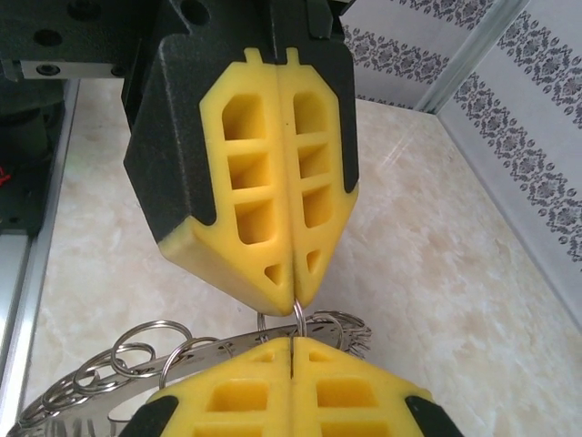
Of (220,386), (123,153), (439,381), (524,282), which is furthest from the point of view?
(524,282)

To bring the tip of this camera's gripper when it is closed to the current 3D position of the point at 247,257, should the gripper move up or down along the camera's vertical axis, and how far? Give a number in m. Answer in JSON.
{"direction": "up", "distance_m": 0.027}

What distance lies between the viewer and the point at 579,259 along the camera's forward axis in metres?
0.58

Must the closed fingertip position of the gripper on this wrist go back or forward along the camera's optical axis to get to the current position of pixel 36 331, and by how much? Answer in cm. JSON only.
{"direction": "forward", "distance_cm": 19.8}

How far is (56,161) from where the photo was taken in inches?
15.44

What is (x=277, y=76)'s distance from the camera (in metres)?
0.08

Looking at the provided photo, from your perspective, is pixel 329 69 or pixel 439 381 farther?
pixel 439 381

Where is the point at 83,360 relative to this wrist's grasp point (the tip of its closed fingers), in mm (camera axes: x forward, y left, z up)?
(197, 171, -78)

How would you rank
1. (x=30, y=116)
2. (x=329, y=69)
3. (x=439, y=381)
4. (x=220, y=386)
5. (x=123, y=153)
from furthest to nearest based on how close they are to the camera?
1. (x=123, y=153)
2. (x=439, y=381)
3. (x=30, y=116)
4. (x=329, y=69)
5. (x=220, y=386)

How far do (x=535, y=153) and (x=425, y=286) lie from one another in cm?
38.8

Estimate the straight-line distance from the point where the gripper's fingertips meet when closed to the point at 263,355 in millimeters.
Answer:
15

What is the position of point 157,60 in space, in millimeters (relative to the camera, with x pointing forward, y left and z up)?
(70, 26, 32)

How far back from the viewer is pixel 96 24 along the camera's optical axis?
0.08 m

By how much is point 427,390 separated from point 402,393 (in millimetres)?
384

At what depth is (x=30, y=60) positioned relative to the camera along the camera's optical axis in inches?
3.47

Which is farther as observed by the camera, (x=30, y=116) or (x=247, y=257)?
(x=30, y=116)

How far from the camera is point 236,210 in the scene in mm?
85

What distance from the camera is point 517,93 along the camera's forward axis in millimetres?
692

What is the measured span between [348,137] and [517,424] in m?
0.47

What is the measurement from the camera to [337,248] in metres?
0.47

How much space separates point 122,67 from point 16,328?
0.29 meters

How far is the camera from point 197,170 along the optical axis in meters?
0.07

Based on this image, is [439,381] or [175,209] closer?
[175,209]

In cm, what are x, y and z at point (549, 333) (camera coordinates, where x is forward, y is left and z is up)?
(51.8, -37.9, -16.3)

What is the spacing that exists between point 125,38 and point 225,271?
64mm

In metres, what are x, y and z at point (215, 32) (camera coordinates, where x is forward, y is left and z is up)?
(0.075, 0.016, 0.040)
